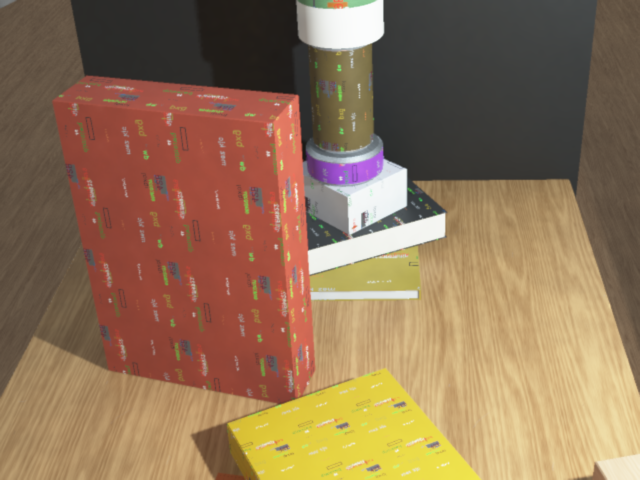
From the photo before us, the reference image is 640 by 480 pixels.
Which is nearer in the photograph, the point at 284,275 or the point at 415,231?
the point at 284,275

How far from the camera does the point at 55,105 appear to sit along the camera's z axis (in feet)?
2.576

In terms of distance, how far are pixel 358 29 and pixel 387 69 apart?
219 millimetres

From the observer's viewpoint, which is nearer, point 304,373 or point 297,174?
point 297,174

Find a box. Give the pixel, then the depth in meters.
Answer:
(193,232), 0.807 meters

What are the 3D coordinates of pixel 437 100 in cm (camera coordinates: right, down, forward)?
(14.5, -17.2, 117.5)

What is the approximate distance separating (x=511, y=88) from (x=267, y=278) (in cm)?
49.9

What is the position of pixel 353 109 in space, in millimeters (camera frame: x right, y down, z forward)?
(35, -136, 993)

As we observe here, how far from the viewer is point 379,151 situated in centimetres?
103.2

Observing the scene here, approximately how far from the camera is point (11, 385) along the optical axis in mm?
922

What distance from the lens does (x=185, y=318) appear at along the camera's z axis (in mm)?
863

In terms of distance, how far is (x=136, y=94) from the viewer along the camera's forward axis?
785 millimetres

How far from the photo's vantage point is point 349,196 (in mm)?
1016

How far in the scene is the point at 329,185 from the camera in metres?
1.037

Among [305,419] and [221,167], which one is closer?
[221,167]

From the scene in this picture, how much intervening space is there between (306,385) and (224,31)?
1.549 ft

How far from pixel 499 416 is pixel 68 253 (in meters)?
1.641

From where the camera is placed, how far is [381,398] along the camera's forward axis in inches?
32.69
